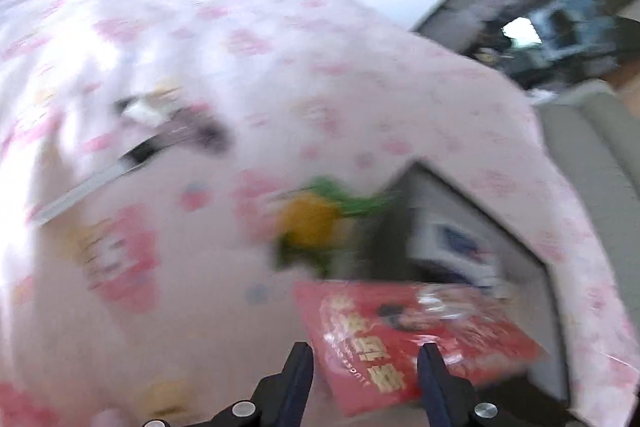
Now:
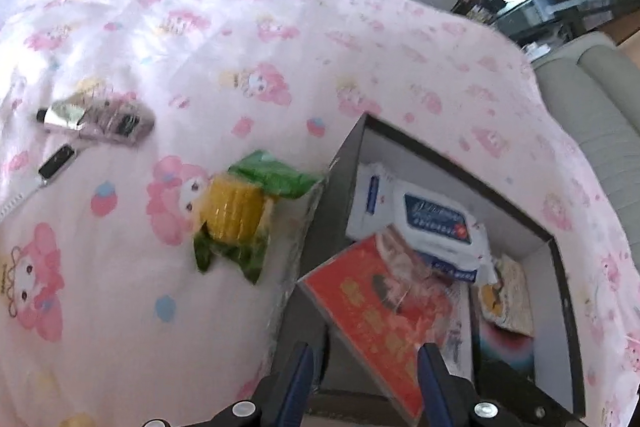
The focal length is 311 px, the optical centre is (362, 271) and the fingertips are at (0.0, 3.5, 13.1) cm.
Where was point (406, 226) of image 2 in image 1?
[438, 248]
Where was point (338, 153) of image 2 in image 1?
[393, 187]
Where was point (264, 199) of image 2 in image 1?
[336, 217]
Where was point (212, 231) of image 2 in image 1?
[296, 237]
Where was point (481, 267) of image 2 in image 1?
[493, 284]
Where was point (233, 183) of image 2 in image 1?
[316, 202]
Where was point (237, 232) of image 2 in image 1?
[316, 240]
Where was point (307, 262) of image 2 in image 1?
[375, 267]
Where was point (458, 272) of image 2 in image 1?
[475, 287]
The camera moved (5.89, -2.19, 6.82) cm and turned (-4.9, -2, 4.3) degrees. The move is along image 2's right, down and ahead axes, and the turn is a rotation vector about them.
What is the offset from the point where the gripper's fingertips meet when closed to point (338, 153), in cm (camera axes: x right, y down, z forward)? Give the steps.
Match in image 1: (393, 187)
Lens distortion: small
With the camera's turn undone = (393, 187) rotated by (4.9, 2, -4.3) degrees = (397, 155)
Disparity in x = 397 - 338 = 59 px
Pixels from centre = 397 - 362 = 35 px
Depth = (focal length * move right - pixels from centre * move ahead) / disparity = (311 * 5.89 - 35 * 6.82) / 59 = (1831.79 - 238.7) / 59 = 1593.09 / 59 = 27.0 cm
Right of the camera ≈ -2.2 cm
Down from the camera ≈ -10.8 cm
From the fingertips = (right, down, depth) - fingertips = (-2.2, -10.8, 27.0) - (0.0, 3.5, 13.1) = (-2.2, -14.3, 13.9) cm
If I closed now, would that point be between the fingertips? no
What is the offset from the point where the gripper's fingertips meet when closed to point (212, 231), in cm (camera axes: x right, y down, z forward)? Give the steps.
Match in image 1: (296, 237)
Lens distortion: too large to triangulate
Depth ≈ 21.9 cm
Right of the camera ≈ -11.6 cm
Down from the camera ≈ -3.1 cm
From the fingertips = (right, down, depth) - fingertips = (-11.6, -3.1, 21.9) - (0.0, 3.5, 13.1) = (-11.6, -6.6, 8.8) cm
If I closed now, would that point be between the fingertips? no
